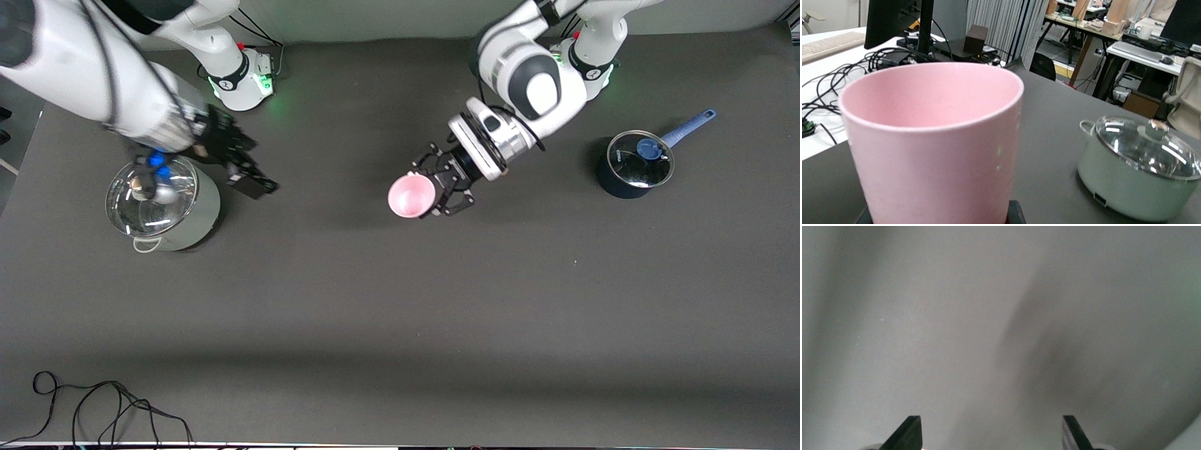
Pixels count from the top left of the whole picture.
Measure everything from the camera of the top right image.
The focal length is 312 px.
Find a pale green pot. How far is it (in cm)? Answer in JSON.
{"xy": [1142, 169], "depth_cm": 61.7}
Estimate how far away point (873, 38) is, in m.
0.883
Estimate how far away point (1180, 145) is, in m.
0.702
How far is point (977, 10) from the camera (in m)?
2.644
